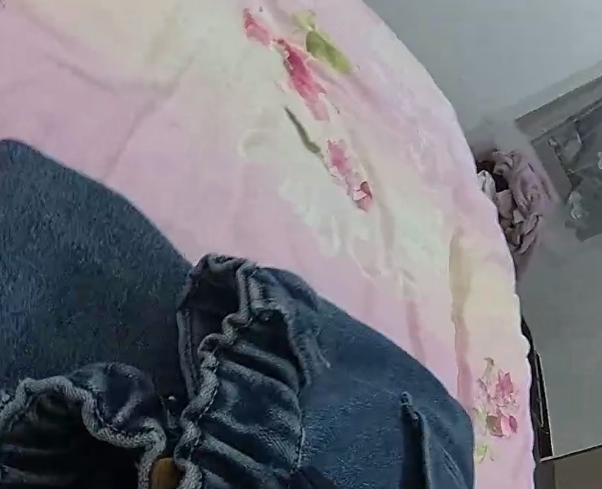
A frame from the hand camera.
1. What is the true 3D distance from pixel (302, 139) to pixel (298, 98) (cm)? Leave out the unit.
4.6
2. Given pixel (54, 236) and pixel (298, 98), return the one farther from the camera.
pixel (298, 98)
3. Depth reading at pixel (575, 420) (cm)? Leave out the unit.
274.1
4. Which of pixel (407, 341) and pixel (70, 431) is at the front, depth-wise?
pixel (70, 431)
